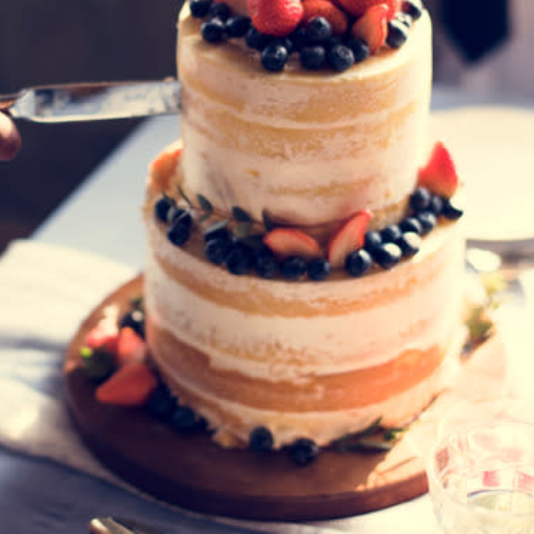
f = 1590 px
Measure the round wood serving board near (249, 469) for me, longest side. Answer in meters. 0.257 meters.
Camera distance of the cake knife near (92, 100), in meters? 0.965 meters.
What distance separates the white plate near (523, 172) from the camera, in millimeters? 1162 millimeters.
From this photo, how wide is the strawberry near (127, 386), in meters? 0.026 meters.
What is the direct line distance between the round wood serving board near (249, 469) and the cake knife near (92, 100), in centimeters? 24.4 centimeters.
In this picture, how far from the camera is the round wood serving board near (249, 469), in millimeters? 971 millimeters.
